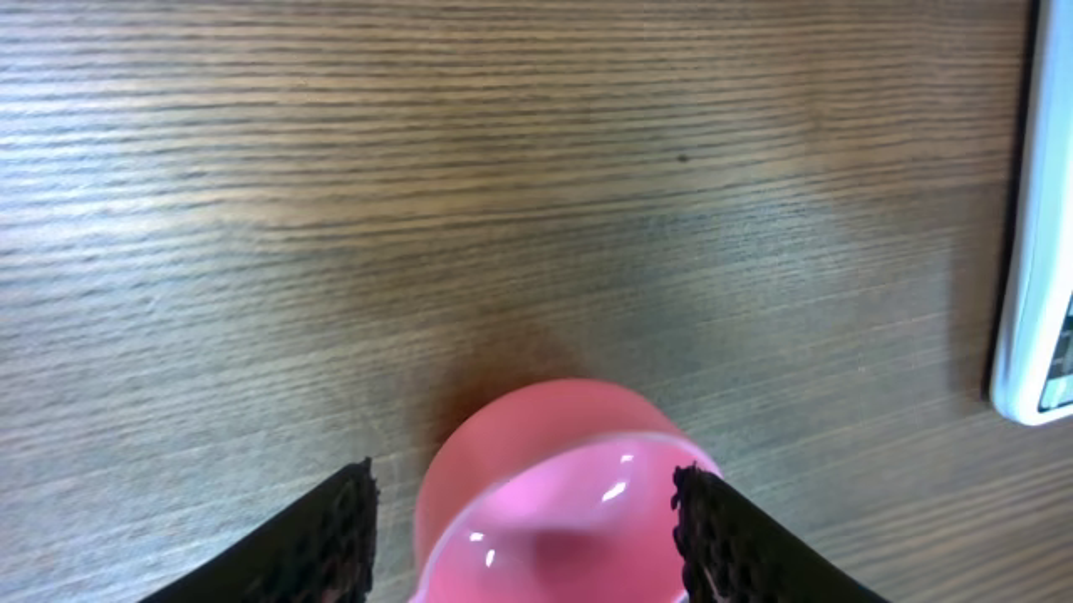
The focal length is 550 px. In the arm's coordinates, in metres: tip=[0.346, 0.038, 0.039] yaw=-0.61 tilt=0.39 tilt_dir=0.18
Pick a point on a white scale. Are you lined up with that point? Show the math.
White scale: pixel (1033, 350)
Spot straight below the gripper: (497, 431)
Gap right in the image ~ 0.194 m
Gap up in the image ~ 0.002 m
Image right, in the arm's axes = (cos(yaw), sin(yaw)) = (cos(-0.61), sin(-0.61)) = (0.820, -0.573)
Image up, in the arm's axes = (-sin(yaw), cos(yaw)) = (0.573, 0.820)
Move = gap right * image right + gap up * image up = 0.194 * (0.820, -0.573) + 0.002 * (0.573, 0.820) = (0.160, -0.110) m
Goal = tip + move = (0.346, 0.038) + (0.160, -0.110) = (0.506, -0.072) m
Distance to move = sqrt(0.160**2 + (-0.110)**2) = 0.194 m
Lined up (within 0.02 m)? 0.194 >= 0.02, so no
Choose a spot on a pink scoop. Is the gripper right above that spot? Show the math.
Pink scoop: pixel (545, 521)
Spot straight below the gripper: (497, 431)
Gap right in the image ~ 0.017 m
Gap up in the image ~ -0.035 m
Image right, in the arm's axes = (cos(yaw), sin(yaw)) = (cos(-0.61), sin(-0.61)) = (0.820, -0.573)
Image up, in the arm's axes = (-sin(yaw), cos(yaw)) = (0.573, 0.820)
Move = gap right * image right + gap up * image up = 0.017 * (0.820, -0.573) + (-0.035) * (0.573, 0.820) = (-0.006, -0.038) m
Goal = tip + move = (0.346, 0.038) + (-0.006, -0.038) = (0.340, 0.000) m
Distance to move = sqrt((-0.006)**2 + (-0.038)**2) = 0.038 m
Lined up (within 0.02 m)? 0.038 >= 0.02, so no
